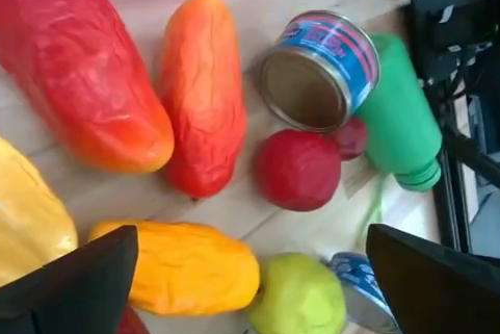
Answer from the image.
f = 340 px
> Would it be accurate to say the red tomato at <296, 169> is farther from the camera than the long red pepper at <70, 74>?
yes
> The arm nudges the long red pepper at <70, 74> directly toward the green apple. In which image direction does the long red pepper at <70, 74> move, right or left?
right
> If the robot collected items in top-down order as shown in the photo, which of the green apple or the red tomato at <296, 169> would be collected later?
the green apple
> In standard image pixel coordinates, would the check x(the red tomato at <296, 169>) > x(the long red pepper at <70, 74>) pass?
yes
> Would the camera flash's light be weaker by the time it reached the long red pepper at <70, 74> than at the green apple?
no
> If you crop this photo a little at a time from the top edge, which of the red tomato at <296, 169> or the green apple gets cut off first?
the red tomato
